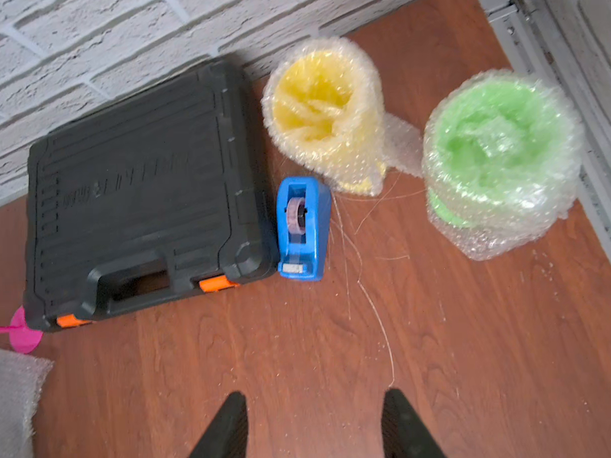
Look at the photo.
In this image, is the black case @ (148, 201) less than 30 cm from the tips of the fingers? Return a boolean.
False

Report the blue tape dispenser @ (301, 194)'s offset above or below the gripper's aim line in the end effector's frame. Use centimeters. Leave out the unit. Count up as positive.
-7.4

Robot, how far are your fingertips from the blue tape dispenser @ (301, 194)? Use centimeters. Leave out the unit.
33.8

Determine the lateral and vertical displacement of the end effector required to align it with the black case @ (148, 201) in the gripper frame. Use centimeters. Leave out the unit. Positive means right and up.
[-22.1, -8.7]

